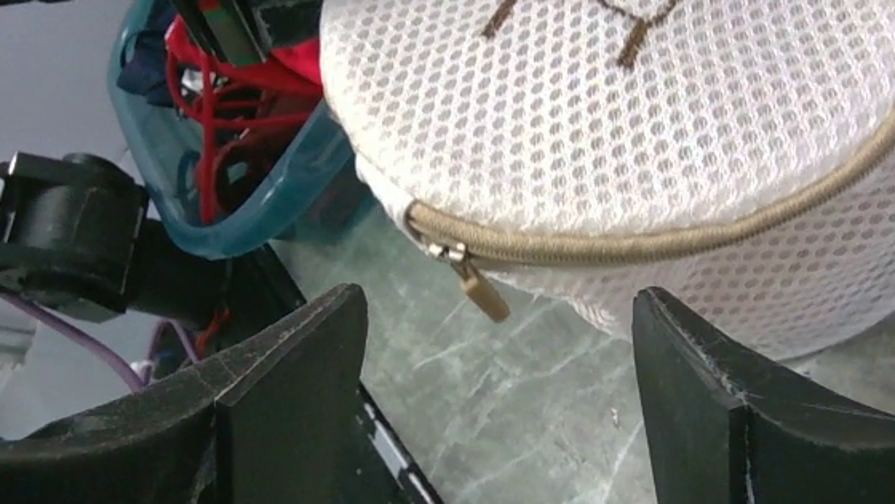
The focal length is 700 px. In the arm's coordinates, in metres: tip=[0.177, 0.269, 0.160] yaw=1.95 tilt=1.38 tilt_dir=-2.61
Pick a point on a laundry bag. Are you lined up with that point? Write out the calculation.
Laundry bag: pixel (656, 96)
Going straight down, the gripper lands at: (755, 407)
Offset right in the image ~ 0.035 m, after correcting for the viewing angle (in raw pixels, the point is left of the landing spot)
Offset up in the image ~ 0.045 m
Image right, in the arm's axes = (cos(yaw), sin(yaw)) = (cos(1.95), sin(1.95)) = (-0.370, 0.929)
Image up, in the arm's axes = (-sin(yaw), cos(yaw)) = (-0.929, -0.370)
Move = offset right * image right + offset up * image up = 0.035 * (-0.370, 0.929) + 0.045 * (-0.929, -0.370) = (-0.055, 0.016) m
New position = tip + move = (0.177, 0.269) + (-0.055, 0.016) = (0.122, 0.285) m
Distance to move = sqrt((-0.055)**2 + 0.016**2) = 0.057 m
Lined up (within 0.02 m)? 0.057 >= 0.02, so no
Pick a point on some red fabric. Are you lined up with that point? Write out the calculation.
Red fabric: pixel (285, 77)
Going straight down, the gripper lands at: (755, 407)
Offset right in the image ~ -0.210 m
Offset up in the image ~ 0.190 m
Image right, in the arm's axes = (cos(yaw), sin(yaw)) = (cos(1.95), sin(1.95)) = (-0.370, 0.929)
Image up, in the arm's axes = (-sin(yaw), cos(yaw)) = (-0.929, -0.370)
Move = offset right * image right + offset up * image up = -0.210 * (-0.370, 0.929) + 0.190 * (-0.929, -0.370) = (-0.099, -0.265) m
New position = tip + move = (0.177, 0.269) + (-0.099, -0.265) = (0.078, 0.004) m
Distance to move = sqrt((-0.099)**2 + (-0.265)**2) = 0.283 m
Lined up (within 0.02 m)? 0.283 >= 0.02, so no
